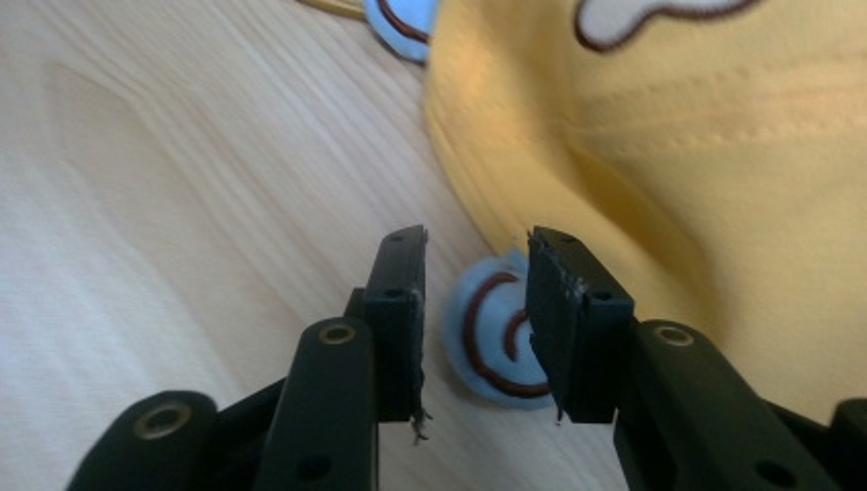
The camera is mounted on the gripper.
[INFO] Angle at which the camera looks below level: 65°
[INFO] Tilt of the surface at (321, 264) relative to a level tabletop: 0°
